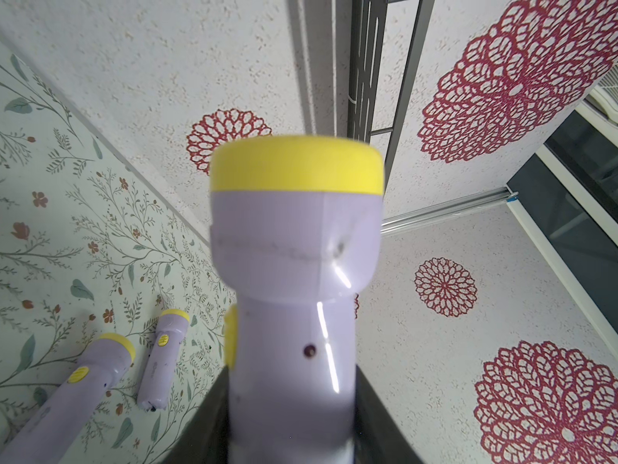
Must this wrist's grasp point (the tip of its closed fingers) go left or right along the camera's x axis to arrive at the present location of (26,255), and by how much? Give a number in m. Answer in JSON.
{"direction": "left", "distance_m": 0.252}

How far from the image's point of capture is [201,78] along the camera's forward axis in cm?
36.6

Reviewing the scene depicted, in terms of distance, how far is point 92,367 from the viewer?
0.755 ft

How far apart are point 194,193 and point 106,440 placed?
405 mm

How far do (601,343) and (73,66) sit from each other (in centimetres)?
118.0

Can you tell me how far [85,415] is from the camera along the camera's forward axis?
0.688 ft

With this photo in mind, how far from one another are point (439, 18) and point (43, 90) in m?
0.513

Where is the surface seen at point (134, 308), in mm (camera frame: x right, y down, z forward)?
(-238, 97, 341)

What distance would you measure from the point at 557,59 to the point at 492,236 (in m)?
0.479

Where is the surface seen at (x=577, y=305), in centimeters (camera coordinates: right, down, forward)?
(70.7, 18.1, 73.1)

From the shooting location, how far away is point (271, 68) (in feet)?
1.244

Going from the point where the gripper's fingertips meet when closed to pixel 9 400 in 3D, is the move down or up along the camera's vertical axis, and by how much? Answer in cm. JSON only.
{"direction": "down", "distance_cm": 7.3}

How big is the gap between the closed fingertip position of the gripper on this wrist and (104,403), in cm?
29.8

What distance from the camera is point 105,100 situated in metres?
0.352

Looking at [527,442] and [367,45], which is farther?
[527,442]

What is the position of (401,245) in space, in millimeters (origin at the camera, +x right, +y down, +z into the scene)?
(295, 42, 860)

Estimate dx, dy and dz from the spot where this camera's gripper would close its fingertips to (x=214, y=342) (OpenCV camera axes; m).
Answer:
(-0.198, 0.170, 0.450)

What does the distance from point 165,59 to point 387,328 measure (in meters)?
0.761

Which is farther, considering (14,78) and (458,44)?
(458,44)

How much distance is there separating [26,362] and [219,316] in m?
0.408

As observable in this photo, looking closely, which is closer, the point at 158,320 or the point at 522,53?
the point at 158,320

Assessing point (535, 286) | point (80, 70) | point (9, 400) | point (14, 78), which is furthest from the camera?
point (535, 286)

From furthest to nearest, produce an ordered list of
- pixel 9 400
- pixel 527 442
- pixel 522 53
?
pixel 527 442 > pixel 522 53 > pixel 9 400

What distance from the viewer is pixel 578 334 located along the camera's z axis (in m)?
0.703

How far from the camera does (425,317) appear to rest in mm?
763

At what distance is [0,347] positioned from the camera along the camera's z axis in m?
0.189

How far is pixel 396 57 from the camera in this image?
347 mm
